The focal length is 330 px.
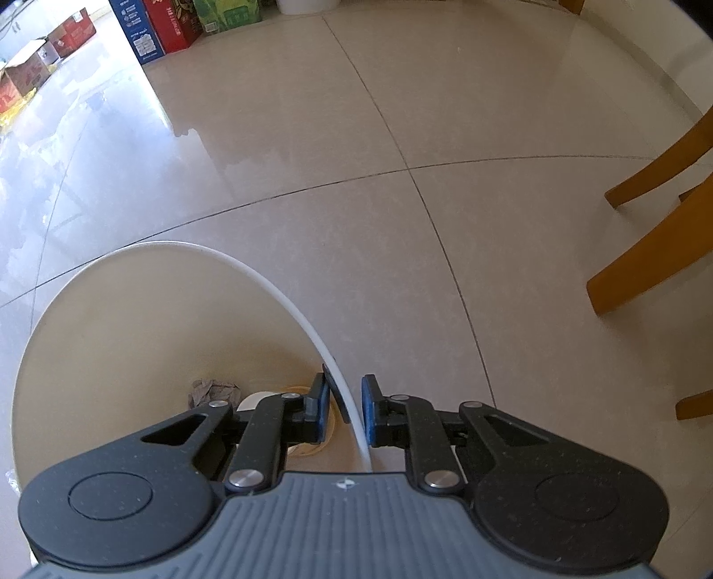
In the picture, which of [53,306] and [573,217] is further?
[573,217]

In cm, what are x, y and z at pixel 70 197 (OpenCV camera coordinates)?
(-62.7, -26.4, 55.3)

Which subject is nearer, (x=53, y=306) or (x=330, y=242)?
(x=53, y=306)

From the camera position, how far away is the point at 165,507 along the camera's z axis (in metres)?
0.046

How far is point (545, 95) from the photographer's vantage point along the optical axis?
549mm

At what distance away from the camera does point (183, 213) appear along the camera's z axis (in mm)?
494

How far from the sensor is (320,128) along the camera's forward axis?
1.744ft

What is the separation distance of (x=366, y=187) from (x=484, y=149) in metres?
0.232

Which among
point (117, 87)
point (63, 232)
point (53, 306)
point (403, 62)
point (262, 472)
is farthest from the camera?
point (117, 87)

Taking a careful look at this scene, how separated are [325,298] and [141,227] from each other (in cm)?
35.9

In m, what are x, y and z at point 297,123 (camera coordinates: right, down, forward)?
(-0.078, -0.345, 0.541)

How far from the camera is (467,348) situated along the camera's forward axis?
390 millimetres

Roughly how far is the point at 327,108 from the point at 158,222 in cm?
37.4

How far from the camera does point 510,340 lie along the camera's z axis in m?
0.388

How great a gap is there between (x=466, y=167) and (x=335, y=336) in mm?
347

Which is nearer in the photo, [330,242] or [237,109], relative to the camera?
[330,242]

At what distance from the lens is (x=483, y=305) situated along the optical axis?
1.331 ft

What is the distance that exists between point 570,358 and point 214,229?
551 millimetres

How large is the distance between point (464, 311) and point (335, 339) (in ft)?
0.547

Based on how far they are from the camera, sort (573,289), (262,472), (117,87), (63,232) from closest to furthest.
(262,472) → (573,289) → (63,232) → (117,87)

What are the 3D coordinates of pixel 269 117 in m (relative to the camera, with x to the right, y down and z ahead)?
(-0.135, -0.373, 0.555)

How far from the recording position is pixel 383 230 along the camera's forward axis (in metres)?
0.450

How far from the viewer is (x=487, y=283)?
41.5 cm
